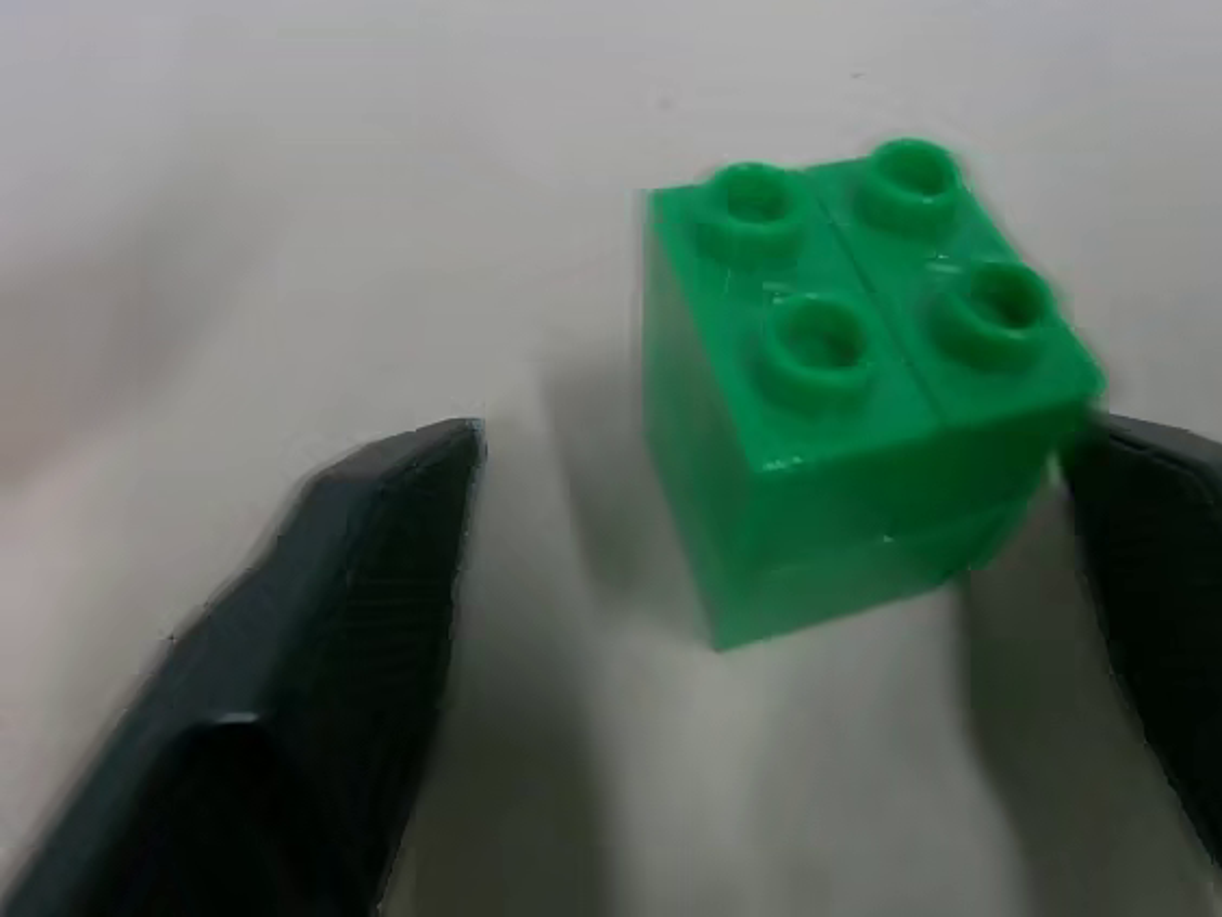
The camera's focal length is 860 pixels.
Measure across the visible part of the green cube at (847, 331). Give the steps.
Real span ≈ 4.6 cm
Endpoints: (795, 173), (933, 586)
Span in the image = √((933 − 795)² + (586 − 173)²) = 435 px
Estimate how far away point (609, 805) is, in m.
0.082
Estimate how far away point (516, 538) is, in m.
0.097
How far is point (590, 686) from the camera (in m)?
0.088
